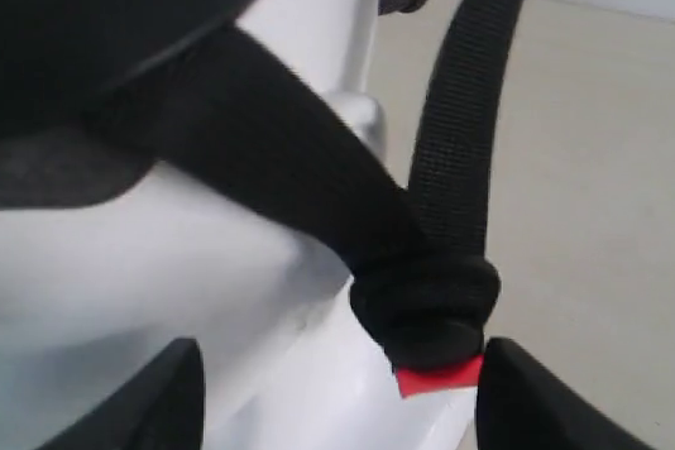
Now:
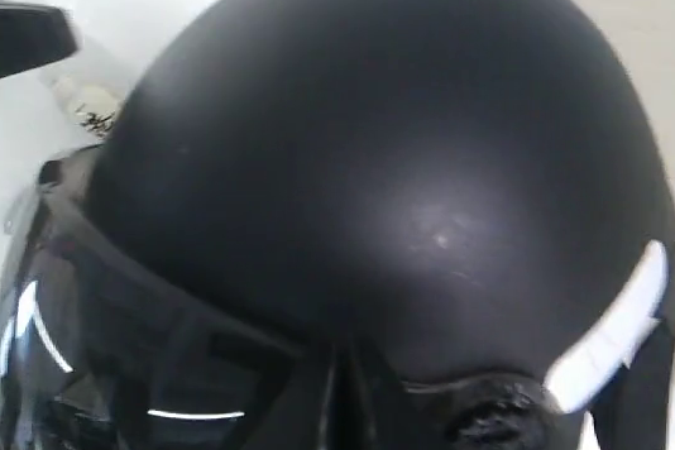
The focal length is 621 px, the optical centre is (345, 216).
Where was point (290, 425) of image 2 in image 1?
on the gripper
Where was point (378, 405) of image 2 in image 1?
on the gripper
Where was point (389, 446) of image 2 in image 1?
on the gripper
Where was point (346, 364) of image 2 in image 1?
on the gripper
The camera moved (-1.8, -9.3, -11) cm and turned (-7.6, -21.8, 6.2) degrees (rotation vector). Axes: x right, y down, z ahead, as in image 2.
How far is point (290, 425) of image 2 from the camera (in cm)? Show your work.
Match in image 1: it moves with the camera, so can't triangulate
Depth ≈ 8.5 cm
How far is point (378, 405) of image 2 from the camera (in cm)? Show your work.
Match in image 1: it moves with the camera, so can't triangulate
Depth ≈ 9.1 cm
